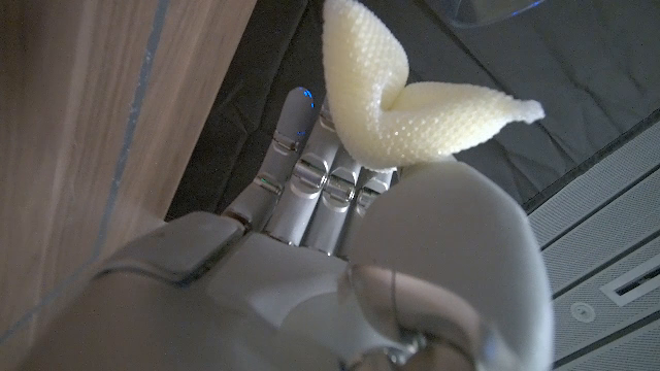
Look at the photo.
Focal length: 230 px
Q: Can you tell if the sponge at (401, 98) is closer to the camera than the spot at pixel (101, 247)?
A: Yes.
